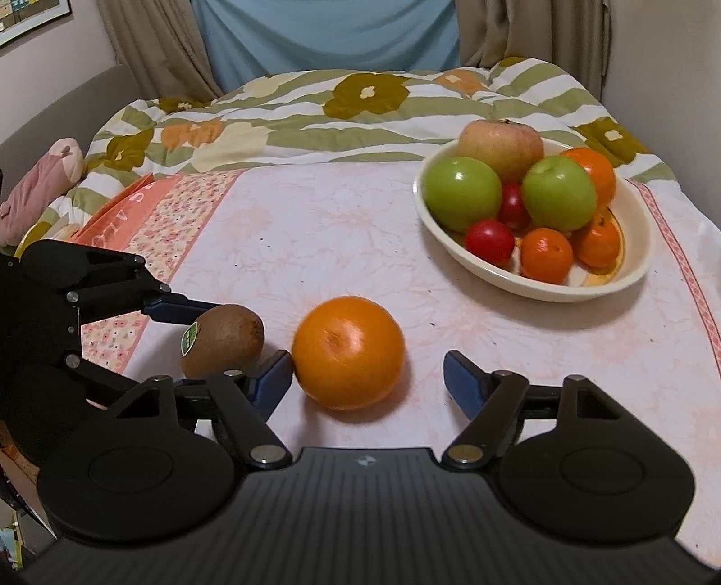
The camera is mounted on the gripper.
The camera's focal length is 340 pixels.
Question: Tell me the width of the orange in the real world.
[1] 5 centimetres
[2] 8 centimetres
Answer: [1] 5 centimetres

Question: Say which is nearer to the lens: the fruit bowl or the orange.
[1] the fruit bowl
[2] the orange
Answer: [2] the orange

